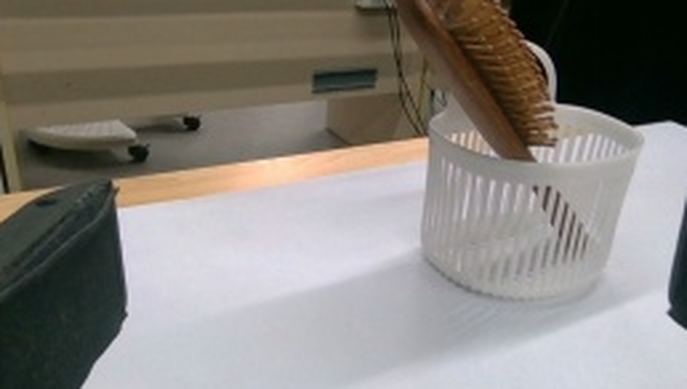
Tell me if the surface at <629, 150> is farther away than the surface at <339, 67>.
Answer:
No.
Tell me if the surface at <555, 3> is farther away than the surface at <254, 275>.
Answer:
Yes.
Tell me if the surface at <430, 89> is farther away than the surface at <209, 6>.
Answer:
Yes.
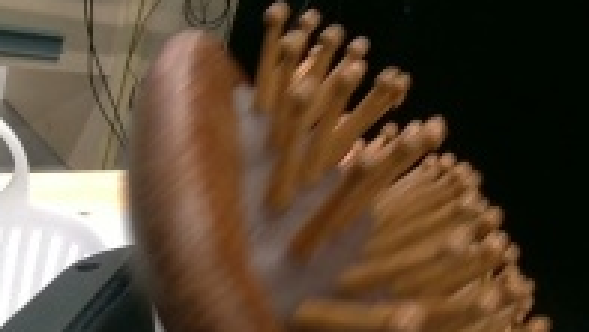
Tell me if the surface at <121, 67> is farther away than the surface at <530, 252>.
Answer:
Yes.
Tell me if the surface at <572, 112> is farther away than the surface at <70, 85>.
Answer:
No.
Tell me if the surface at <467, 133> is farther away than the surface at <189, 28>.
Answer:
No.
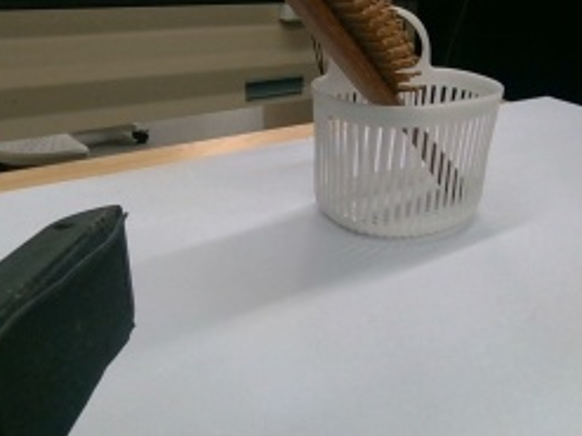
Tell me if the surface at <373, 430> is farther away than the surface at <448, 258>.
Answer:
No.
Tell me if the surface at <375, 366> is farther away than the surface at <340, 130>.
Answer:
No.
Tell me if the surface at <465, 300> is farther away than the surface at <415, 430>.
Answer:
Yes.
